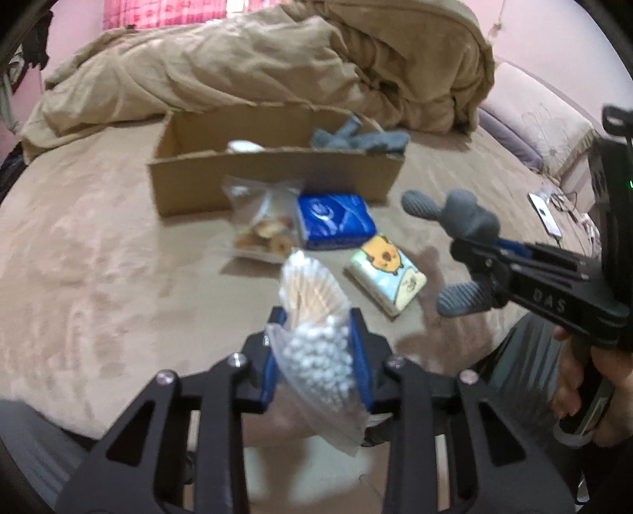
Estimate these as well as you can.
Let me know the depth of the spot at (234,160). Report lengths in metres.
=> Roughly 0.178 metres.
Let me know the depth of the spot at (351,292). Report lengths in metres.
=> Roughly 0.207 metres.
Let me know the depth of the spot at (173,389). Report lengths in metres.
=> Roughly 0.060 metres.
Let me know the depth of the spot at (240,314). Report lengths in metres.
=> Roughly 0.175 metres.
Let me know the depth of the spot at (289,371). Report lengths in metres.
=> Roughly 0.088 metres.
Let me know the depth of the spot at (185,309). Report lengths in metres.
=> Roughly 0.166 metres.
